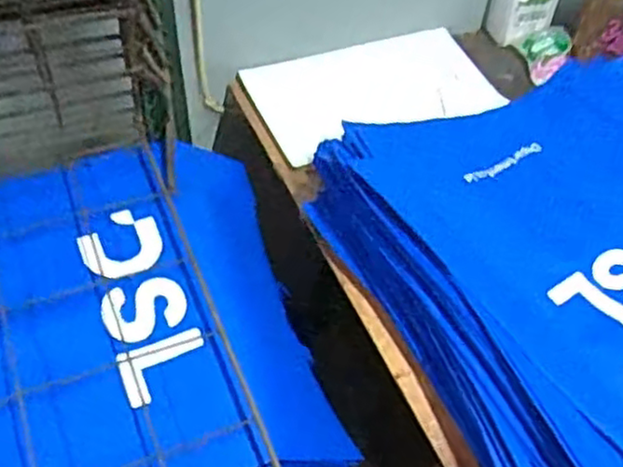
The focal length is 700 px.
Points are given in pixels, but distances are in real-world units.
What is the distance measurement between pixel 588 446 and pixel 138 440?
1.388 feet

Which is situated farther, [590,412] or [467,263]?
[467,263]

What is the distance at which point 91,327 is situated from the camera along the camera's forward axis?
2.431ft

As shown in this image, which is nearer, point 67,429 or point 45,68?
point 67,429

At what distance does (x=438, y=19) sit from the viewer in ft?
4.122

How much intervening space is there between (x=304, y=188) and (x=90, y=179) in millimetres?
268

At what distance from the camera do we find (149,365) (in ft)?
2.315

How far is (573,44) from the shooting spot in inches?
45.78

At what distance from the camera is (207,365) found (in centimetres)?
70.5

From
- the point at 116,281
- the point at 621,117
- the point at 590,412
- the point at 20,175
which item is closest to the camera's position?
the point at 590,412

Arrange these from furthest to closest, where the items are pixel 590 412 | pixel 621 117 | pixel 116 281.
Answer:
pixel 621 117, pixel 116 281, pixel 590 412

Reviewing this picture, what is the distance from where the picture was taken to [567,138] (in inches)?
37.95

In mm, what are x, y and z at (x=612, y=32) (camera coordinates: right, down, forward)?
(470, -313, 1083)

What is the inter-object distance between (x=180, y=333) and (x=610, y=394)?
445mm

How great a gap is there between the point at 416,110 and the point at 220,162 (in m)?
0.311

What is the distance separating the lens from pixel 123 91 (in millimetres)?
860

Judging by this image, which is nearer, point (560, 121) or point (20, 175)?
point (20, 175)

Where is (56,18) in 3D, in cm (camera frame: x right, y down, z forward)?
(-26.5, -22.4, 78.0)

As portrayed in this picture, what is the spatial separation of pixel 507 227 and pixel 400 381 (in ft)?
0.787

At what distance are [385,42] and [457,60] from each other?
136 mm

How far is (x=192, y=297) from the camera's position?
0.768 m

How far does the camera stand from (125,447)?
654 millimetres

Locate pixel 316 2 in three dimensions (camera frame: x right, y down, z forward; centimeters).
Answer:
(1.3, -41.2, 129.1)
